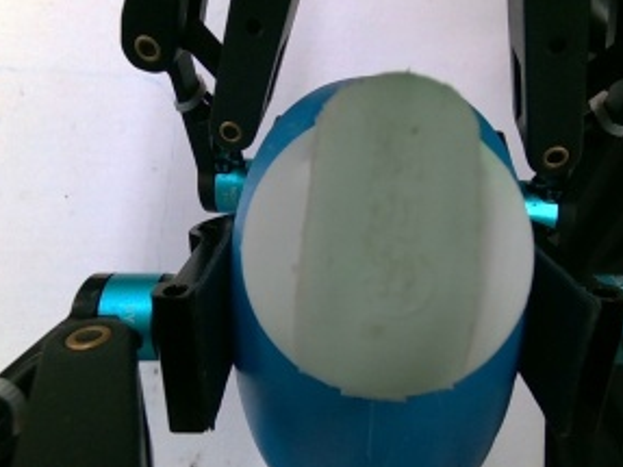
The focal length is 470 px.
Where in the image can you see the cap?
(387, 261)

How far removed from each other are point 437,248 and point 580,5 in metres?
0.048

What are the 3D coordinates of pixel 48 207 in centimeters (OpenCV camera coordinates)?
(-20.5, -2.0, 37.4)

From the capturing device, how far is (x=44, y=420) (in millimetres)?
56

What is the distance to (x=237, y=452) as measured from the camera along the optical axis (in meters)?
0.347

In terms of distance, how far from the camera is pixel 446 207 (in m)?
0.066

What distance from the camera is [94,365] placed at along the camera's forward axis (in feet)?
0.213

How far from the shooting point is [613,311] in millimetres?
70

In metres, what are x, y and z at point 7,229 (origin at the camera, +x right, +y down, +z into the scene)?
(-0.236, -0.003, 0.372)

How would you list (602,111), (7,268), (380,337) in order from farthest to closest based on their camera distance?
(7,268), (602,111), (380,337)

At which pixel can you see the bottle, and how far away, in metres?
(376, 435), 0.077 metres

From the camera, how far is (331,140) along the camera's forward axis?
6.8 cm

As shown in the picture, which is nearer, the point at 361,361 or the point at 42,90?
the point at 361,361

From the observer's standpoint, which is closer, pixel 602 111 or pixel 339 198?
pixel 339 198

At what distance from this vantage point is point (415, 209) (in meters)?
0.066

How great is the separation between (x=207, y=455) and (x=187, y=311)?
1.038 ft

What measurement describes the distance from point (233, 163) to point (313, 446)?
6.2 cm

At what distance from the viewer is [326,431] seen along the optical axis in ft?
0.257

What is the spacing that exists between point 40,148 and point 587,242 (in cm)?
43.7
